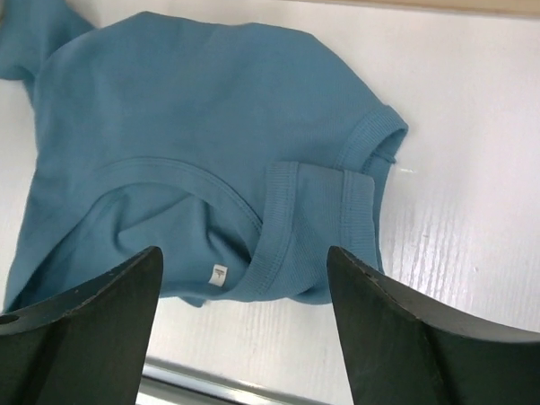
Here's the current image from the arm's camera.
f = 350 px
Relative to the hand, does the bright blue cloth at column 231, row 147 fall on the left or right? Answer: left
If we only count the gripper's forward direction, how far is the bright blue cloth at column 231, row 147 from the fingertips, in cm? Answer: 11.3
